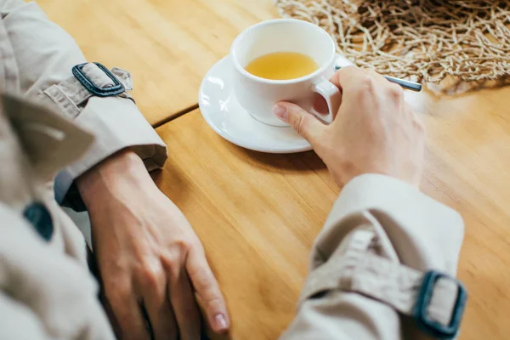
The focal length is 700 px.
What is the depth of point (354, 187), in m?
0.487
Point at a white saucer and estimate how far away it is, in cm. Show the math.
Position in the image: (240, 119)
Opposite edges: (201, 85), (300, 151)
Size in pixels = √((300 − 201)² + (151 − 85)²) = 119 px
Real size ≈ 10.4 cm
Distance = focal length × real size ÷ size in pixels = 700 × 10.4 ÷ 119 = 61.2 cm
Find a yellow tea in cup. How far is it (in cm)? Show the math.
Position in the image: (282, 65)
Opposite edges: (245, 68), (317, 65)
Size in pixels = √((317 − 245)² + (68 − 65)²) = 72 px
Real size ≈ 6.6 cm
Distance = focal length × real size ÷ size in pixels = 700 × 6.6 ÷ 72 = 64.2 cm
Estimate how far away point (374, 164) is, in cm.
50.8
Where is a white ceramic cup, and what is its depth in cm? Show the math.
Position in the image: (284, 89)
Opposite edges: (232, 62), (332, 74)
Size in pixels = √((332 − 232)² + (74 − 62)²) = 101 px
Real size ≈ 8.7 cm
Distance = focal length × real size ÷ size in pixels = 700 × 8.7 ÷ 101 = 60.3 cm
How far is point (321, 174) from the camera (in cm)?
57.3
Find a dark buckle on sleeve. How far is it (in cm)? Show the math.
Position in the image: (93, 86)
Opposite edges: (72, 70), (123, 92)
Size in pixels = √((123 − 72)² + (92 − 70)²) = 56 px
Real size ≈ 4.7 cm
Distance = focal length × real size ÷ size in pixels = 700 × 4.7 ÷ 56 = 58.8 cm
